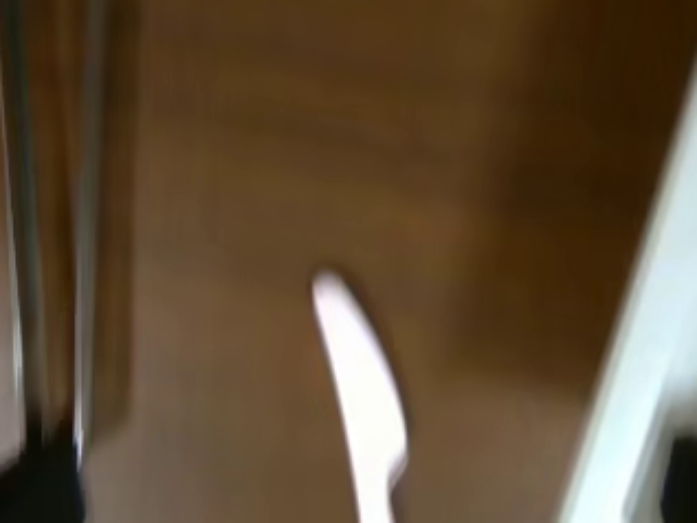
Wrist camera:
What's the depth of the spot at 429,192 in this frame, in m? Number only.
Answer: 0.246
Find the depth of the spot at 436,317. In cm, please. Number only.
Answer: 25.8
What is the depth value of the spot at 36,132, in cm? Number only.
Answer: 25.5
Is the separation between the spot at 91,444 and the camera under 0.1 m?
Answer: no
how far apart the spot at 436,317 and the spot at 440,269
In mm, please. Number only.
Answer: 18
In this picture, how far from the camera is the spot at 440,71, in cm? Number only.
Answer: 23.5
